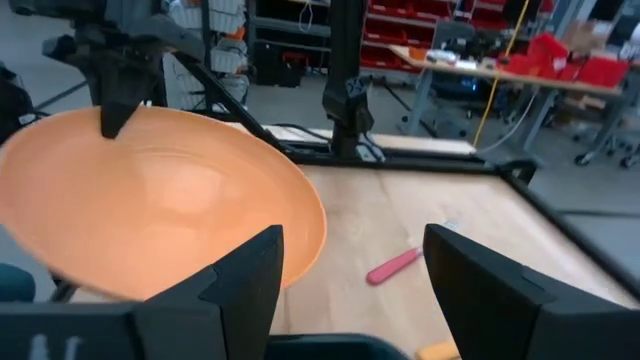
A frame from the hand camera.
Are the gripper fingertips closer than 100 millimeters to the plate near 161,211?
no
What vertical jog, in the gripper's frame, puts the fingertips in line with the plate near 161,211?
down 75 millimeters
